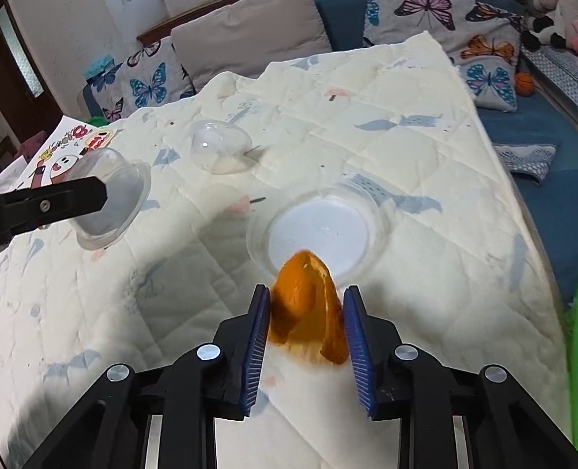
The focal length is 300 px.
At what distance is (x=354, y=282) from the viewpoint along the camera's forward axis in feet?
0.629

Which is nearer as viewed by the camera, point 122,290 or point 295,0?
point 122,290

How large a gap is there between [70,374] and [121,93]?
1334 mm

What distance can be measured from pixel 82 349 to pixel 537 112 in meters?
1.180

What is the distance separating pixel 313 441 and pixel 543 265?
0.604 feet

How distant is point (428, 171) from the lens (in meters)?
0.233

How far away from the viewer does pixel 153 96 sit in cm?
112.3

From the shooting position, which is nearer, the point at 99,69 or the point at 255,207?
the point at 255,207

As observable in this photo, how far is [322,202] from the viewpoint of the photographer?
0.245 meters

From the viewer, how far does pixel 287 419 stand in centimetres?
14.9

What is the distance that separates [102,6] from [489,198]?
5.891 feet

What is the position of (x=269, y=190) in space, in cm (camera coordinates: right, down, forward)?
(-1.8, -4.0, 27.3)

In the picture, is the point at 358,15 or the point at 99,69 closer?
the point at 358,15

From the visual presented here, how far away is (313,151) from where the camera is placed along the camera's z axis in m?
0.292

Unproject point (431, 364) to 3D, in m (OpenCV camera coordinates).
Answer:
(0.037, 0.035, 0.069)

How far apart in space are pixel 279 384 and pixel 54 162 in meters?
0.600

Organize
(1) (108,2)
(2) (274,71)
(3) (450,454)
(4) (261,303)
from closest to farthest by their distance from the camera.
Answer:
(3) (450,454)
(4) (261,303)
(2) (274,71)
(1) (108,2)

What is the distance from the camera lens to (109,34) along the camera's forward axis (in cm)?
114.1

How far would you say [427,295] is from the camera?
0.170m

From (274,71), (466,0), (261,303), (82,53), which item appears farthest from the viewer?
(82,53)

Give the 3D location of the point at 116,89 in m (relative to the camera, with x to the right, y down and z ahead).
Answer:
(-0.815, -0.655, 1.125)

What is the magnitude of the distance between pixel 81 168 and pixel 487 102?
98.9cm

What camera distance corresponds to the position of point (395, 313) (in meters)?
0.170
